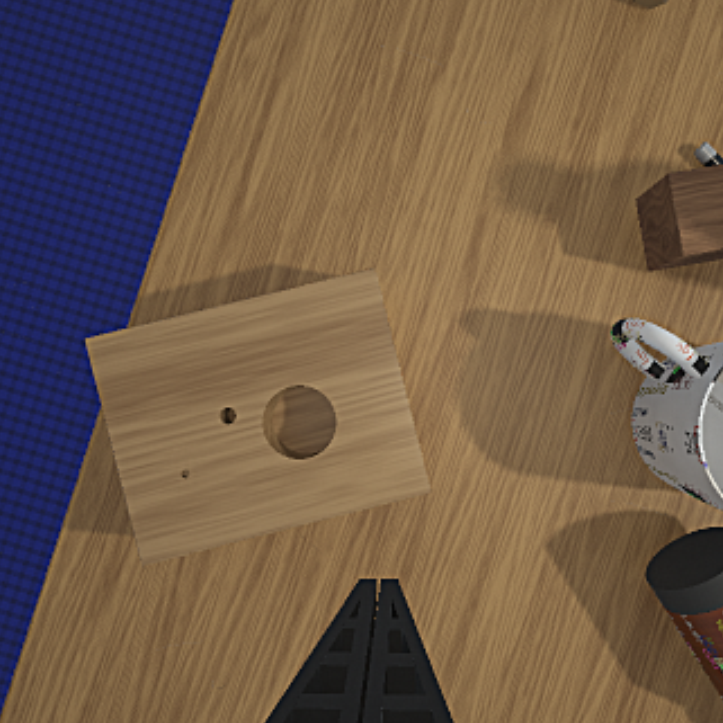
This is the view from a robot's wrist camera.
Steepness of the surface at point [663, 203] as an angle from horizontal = 89 deg
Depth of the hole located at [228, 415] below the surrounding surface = 0.014 meters
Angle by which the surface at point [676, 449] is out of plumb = 1 deg
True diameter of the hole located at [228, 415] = 0.008 meters
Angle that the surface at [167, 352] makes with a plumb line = 90 deg
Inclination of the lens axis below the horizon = 85 deg
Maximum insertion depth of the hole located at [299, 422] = 0.023 meters
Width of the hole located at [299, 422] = 0.036 meters
